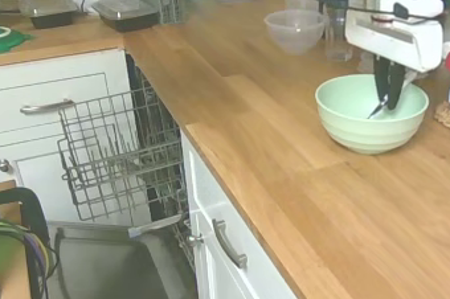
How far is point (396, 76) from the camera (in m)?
0.865
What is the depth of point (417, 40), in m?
0.770
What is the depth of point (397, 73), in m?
0.863
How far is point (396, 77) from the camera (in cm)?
86.7
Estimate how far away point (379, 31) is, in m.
0.852
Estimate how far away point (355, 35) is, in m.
0.907
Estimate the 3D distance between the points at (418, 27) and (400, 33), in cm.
5.0
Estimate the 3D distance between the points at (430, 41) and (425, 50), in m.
0.016
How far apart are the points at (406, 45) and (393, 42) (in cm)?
3.0
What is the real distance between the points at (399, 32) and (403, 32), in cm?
0.9
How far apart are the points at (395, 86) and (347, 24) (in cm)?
14.3
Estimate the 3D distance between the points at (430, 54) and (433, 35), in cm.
3.0
